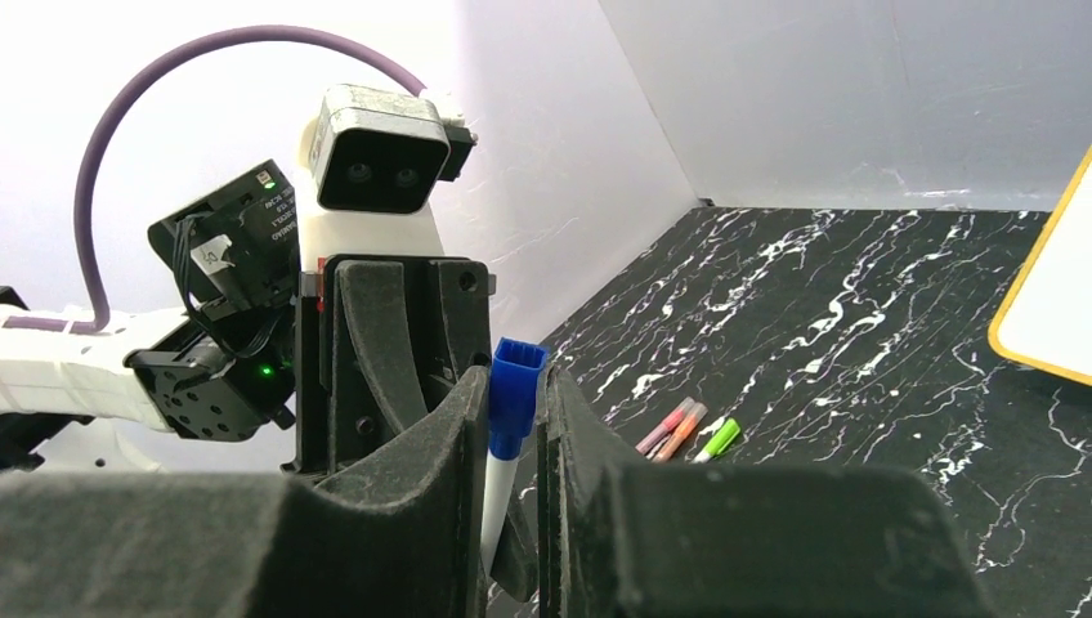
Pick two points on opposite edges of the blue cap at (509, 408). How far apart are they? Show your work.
Real size: about 3.1 cm
Edge pixels: (499, 459), (523, 343)
Apparent size = sqrt((523 - 499)^2 + (459 - 343)^2) = 118 px
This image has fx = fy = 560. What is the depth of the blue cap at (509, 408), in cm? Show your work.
Distance = focal length * real size / apparent size = 560 * 3.1 / 118 = 14.7 cm
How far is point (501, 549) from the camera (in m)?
0.172
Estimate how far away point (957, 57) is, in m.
0.528
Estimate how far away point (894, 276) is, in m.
0.563
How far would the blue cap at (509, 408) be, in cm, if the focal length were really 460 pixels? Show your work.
Distance = focal length * real size / apparent size = 460 * 3.1 / 118 = 12.1 cm
